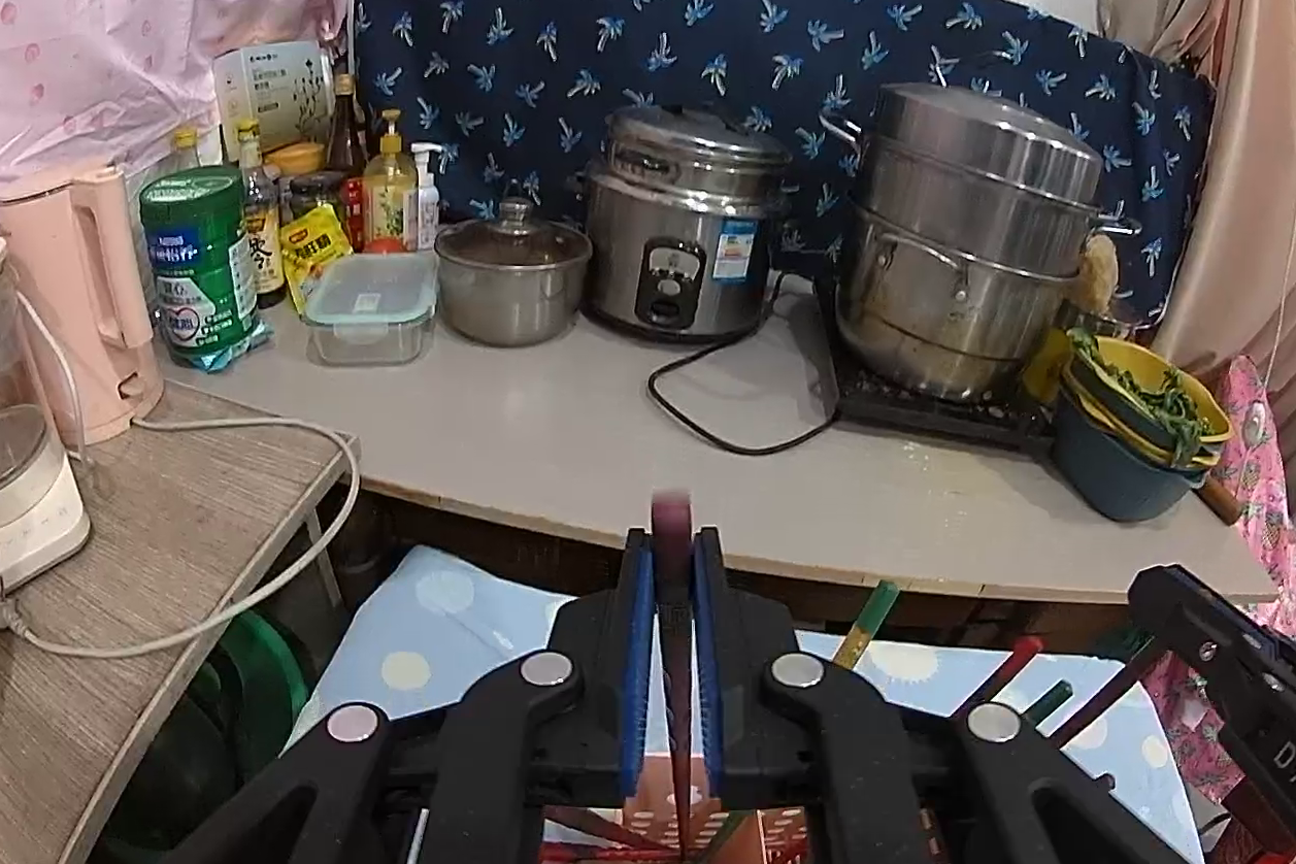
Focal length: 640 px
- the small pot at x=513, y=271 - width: 172 mm
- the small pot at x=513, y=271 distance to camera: 677 mm
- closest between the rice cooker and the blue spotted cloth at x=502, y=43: the rice cooker
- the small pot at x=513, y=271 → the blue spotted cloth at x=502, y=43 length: 463 mm
